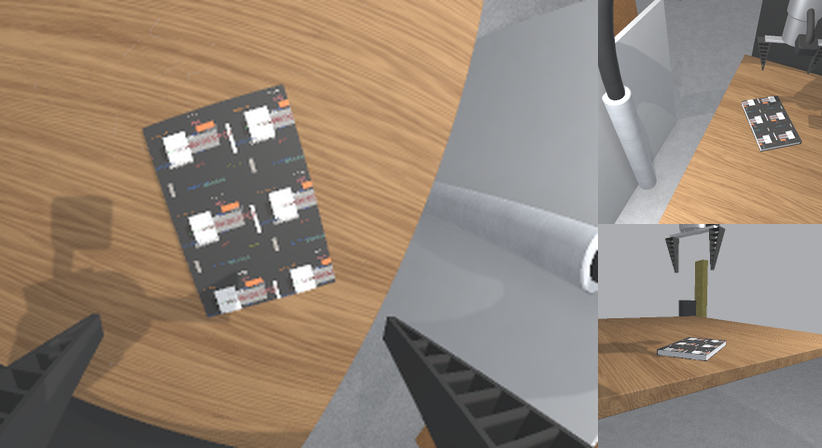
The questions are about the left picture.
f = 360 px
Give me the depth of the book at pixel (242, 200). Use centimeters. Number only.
29.9
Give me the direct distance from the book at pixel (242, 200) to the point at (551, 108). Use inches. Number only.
26.2
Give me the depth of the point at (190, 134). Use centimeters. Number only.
28.1
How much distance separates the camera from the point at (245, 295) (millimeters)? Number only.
318
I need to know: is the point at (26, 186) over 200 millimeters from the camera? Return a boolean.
true
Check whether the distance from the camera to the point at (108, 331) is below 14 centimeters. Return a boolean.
false
